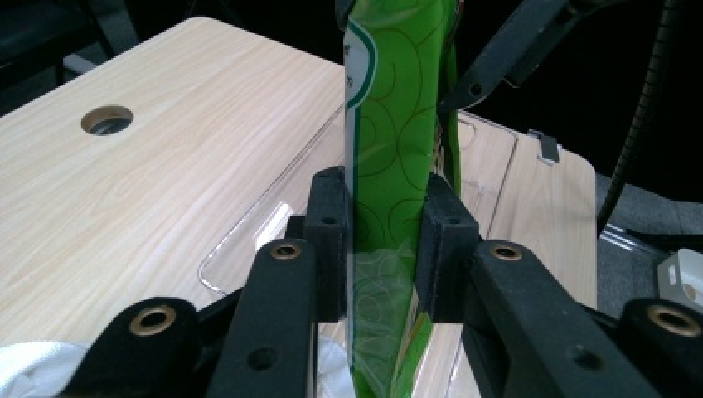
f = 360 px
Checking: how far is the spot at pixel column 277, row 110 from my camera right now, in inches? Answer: 16.9 in
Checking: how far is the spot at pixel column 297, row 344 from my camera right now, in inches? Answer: 2.1 in
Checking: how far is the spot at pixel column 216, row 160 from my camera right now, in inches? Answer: 14.5 in
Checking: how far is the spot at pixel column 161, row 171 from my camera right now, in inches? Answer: 13.7 in
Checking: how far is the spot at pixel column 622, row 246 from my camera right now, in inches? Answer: 48.6 in
